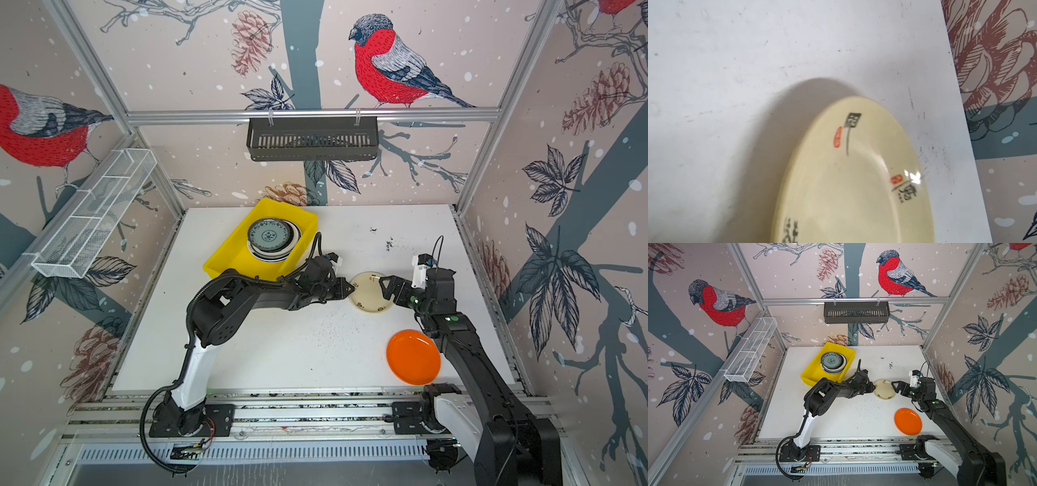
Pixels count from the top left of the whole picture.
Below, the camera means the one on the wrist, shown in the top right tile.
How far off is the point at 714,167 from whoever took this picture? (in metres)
0.081 m
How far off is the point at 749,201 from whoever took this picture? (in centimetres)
9.0 cm
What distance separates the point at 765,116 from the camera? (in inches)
4.1 in
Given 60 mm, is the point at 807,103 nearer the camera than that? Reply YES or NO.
NO
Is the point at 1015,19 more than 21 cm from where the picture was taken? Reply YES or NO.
YES
